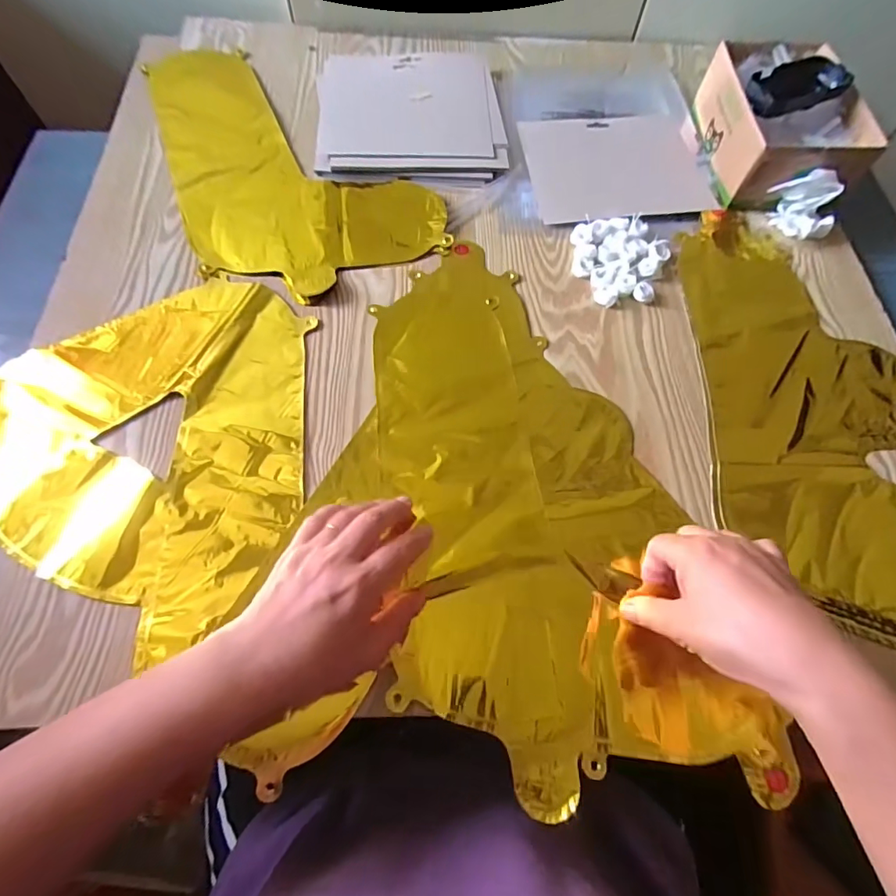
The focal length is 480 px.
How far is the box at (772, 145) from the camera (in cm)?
51.9
